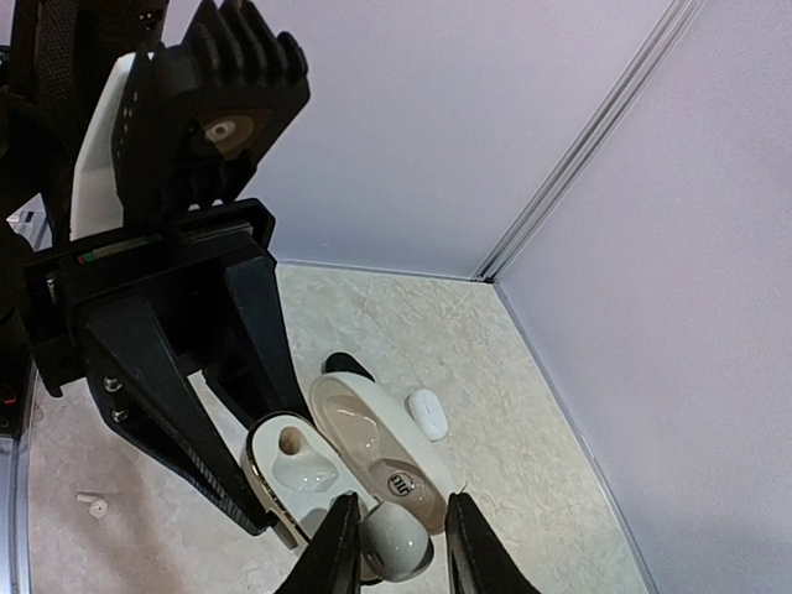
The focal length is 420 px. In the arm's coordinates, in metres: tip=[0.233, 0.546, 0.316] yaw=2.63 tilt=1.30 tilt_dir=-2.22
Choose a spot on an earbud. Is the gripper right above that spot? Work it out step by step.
Earbud: pixel (397, 547)
Going straight down, the gripper lands at: (402, 512)
Gap right in the image ≈ -0.003 m
Gap up in the image ≈ -0.011 m
Image right, in the arm's axes = (cos(yaw), sin(yaw)) = (cos(2.63), sin(2.63)) = (-0.872, 0.490)
Image up, in the arm's axes = (-sin(yaw), cos(yaw)) = (-0.490, -0.872)
Move = gap right · image right + gap up · image up = -0.003 · (-0.872, 0.490) + (-0.011) · (-0.490, -0.872) = (0.008, 0.008) m
Target = tip + move = (0.233, 0.546) + (0.008, 0.008) = (0.241, 0.554) m
Length of the move = √(0.008² + 0.008²) = 0.011 m
Lined up (within 0.02 m)? 0.011 < 0.02, so yes
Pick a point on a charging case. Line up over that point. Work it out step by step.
Charging case: pixel (364, 448)
Going straight down, the gripper lands at: (402, 512)
Gap right in the image ≈ -0.008 m
Gap up in the image ≈ 0.020 m
Image right, in the arm's axes = (cos(yaw), sin(yaw)) = (cos(2.63), sin(2.63)) = (-0.872, 0.490)
Image up, in the arm's axes = (-sin(yaw), cos(yaw)) = (-0.490, -0.872)
Move = gap right · image right + gap up · image up = -0.008 · (-0.872, 0.490) + 0.020 · (-0.490, -0.872) = (-0.003, -0.021) m
Target = tip + move = (0.233, 0.546) + (-0.003, -0.021) = (0.230, 0.525) m
Length of the move = √((-0.003)² + (-0.021)²) = 0.021 m
Lined up already (within 0.02 m)? 0.021 ≥ 0.02, so no
